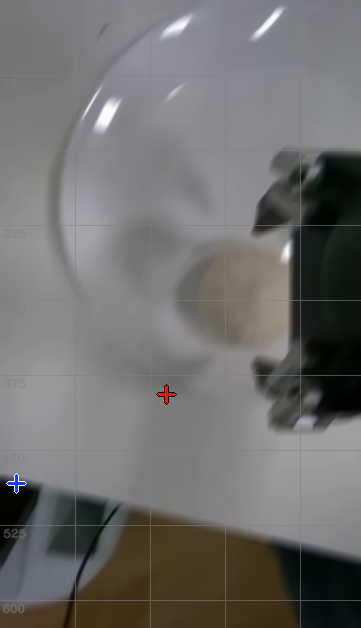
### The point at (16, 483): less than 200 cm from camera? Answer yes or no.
yes

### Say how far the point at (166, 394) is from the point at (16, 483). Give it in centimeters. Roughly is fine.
72

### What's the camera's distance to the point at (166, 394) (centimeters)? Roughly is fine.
29

